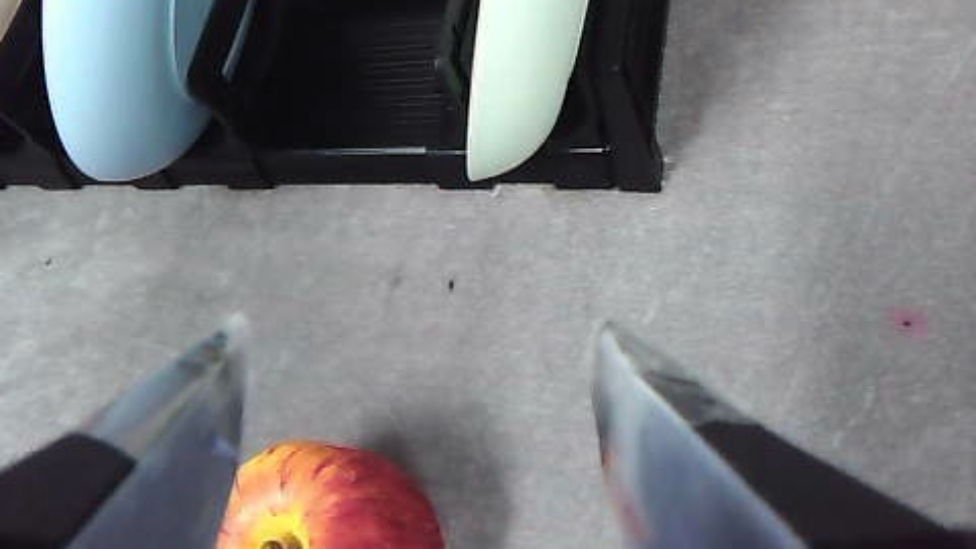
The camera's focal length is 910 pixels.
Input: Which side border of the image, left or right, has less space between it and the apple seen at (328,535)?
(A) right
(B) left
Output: B
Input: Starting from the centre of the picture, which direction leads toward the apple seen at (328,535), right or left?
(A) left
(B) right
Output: A
